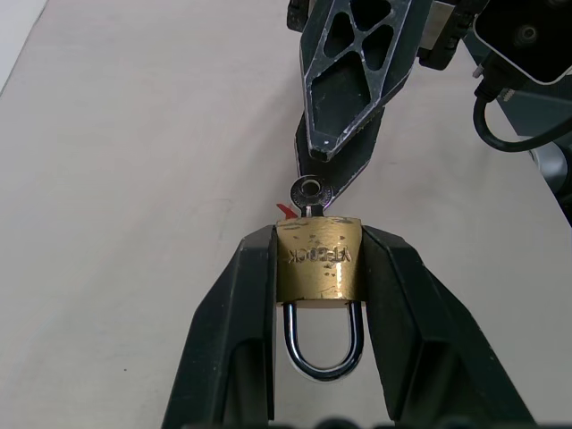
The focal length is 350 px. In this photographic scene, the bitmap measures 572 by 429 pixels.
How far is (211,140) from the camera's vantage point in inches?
8.94

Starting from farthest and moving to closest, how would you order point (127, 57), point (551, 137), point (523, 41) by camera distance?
point (127, 57), point (551, 137), point (523, 41)

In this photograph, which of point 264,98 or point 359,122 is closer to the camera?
point 359,122

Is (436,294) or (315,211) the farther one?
(315,211)

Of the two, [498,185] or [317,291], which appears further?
[498,185]

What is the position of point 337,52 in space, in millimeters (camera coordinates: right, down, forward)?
(12, -40, 85)

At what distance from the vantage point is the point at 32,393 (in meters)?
0.148

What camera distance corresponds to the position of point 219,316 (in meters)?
0.067

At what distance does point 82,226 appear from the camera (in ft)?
0.633

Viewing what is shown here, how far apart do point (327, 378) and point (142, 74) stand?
0.250 meters

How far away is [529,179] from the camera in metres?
0.222

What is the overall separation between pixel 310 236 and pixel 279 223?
0.034 feet

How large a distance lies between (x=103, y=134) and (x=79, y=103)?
1.49 inches

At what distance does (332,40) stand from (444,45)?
0.198 feet

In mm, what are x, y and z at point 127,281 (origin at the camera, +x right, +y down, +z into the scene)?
(-80, 33, 177)

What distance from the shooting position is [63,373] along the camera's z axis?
0.153m

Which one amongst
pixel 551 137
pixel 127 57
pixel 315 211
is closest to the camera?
pixel 315 211

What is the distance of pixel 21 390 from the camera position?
5.87 inches

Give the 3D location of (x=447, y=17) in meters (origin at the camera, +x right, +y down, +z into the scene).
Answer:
(0.052, -0.064, 0.113)

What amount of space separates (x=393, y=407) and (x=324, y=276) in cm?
3.2

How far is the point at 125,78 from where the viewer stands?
10.05 inches

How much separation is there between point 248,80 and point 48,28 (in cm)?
17.7

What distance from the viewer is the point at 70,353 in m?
0.158
